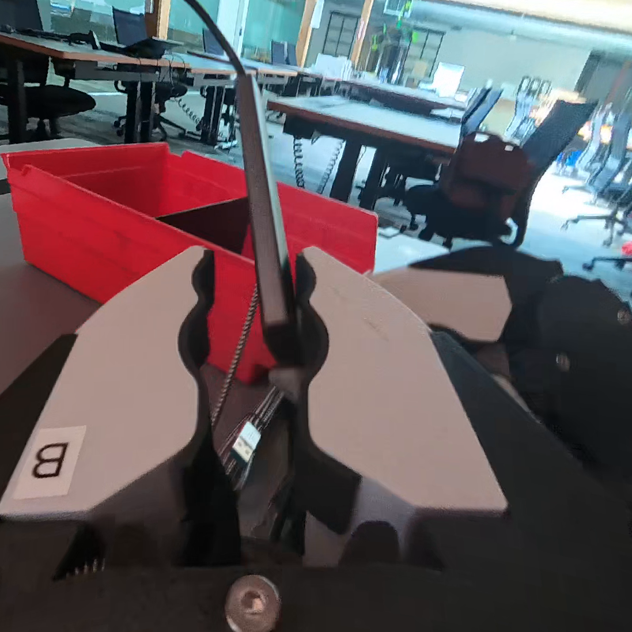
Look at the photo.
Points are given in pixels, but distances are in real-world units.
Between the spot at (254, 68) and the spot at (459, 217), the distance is 310 cm.
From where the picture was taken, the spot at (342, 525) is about 6 cm away.
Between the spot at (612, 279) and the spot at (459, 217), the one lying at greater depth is the spot at (612, 279).
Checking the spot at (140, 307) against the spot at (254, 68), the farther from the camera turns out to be the spot at (254, 68).
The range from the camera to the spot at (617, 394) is 19 cm.
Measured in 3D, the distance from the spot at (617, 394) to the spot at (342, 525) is 16 cm.
